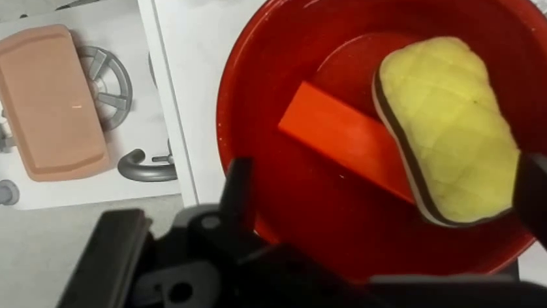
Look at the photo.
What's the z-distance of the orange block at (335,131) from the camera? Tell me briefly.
Roughly 24.8 centimeters.

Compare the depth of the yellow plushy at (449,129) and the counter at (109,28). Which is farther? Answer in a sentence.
The counter, it's more distant.

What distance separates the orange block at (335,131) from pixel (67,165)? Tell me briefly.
Somewhere around 61.4 centimeters.

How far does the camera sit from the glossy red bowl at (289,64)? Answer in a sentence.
The glossy red bowl at (289,64) sits about 25.2 centimeters away.

